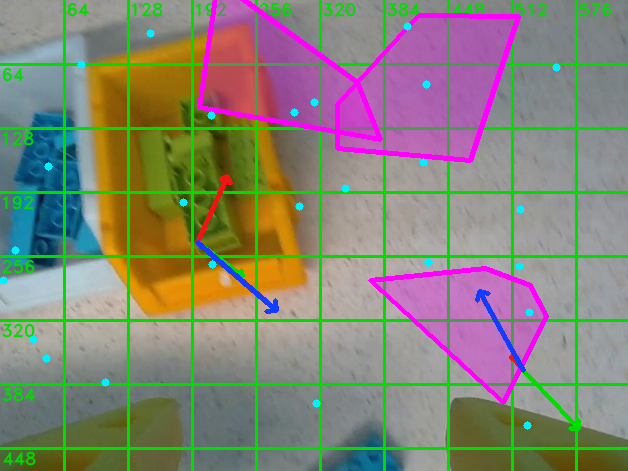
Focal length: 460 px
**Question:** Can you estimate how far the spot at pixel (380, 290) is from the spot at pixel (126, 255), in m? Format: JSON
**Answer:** {"answer_m": 0.180}

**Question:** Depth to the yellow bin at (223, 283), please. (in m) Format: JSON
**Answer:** {"answer_m": 0.313}

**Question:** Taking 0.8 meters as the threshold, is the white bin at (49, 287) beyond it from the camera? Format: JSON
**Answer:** {"answer": false}

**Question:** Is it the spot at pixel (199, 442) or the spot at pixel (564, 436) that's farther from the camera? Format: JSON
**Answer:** {"answer": "spot at pixel (199, 442)"}

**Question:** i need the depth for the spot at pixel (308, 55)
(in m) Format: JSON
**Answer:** {"answer_m": 0.393}

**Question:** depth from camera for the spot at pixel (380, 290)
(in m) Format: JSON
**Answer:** {"answer_m": 0.338}

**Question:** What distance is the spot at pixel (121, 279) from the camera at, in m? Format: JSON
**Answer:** {"answer_m": 0.301}

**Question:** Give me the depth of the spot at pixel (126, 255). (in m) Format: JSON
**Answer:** {"answer_m": 0.295}

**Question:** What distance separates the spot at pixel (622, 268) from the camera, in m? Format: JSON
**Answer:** {"answer_m": 0.321}

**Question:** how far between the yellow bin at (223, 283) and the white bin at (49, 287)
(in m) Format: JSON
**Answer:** {"answer_m": 0.133}

